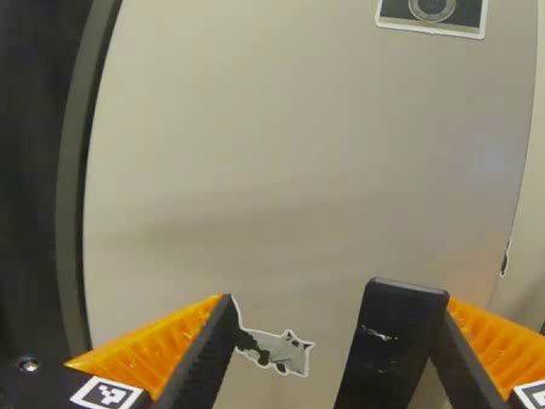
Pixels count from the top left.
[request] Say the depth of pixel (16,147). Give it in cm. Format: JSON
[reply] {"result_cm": 50.2}
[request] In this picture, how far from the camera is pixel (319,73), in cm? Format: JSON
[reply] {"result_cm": 16.1}
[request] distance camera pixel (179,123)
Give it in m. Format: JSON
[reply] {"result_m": 0.196}
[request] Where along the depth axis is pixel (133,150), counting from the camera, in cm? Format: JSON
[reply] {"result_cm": 21.2}
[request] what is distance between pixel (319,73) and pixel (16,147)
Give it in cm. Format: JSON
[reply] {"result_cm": 53.9}
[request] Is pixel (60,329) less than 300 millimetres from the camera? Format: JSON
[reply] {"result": false}
